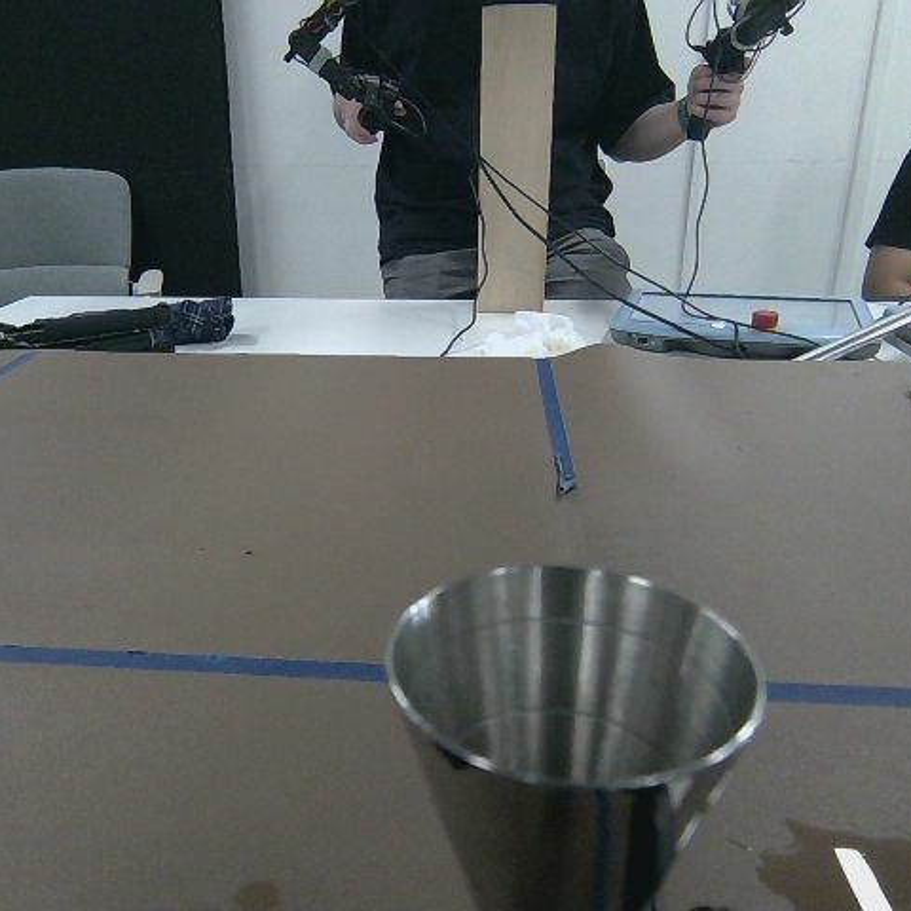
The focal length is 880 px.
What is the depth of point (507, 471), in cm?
46.9
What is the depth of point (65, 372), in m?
0.659
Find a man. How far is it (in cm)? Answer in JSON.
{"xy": [615, 105], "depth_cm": 149.2}
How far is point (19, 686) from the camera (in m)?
0.305
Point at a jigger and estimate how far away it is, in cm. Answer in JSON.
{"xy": [583, 706], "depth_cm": 14.3}
